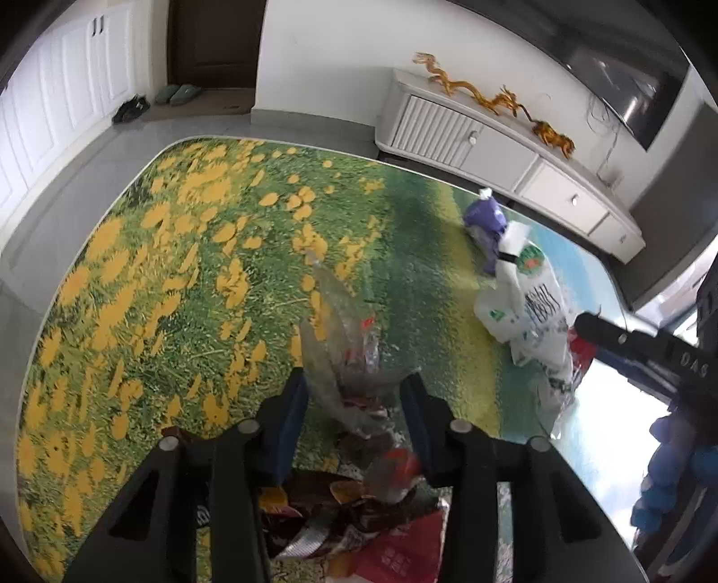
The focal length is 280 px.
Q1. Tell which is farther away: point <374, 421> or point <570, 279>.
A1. Point <570, 279>.

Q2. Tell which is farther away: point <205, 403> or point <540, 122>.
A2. Point <540, 122>.

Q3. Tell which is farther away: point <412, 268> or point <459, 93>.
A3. Point <459, 93>.

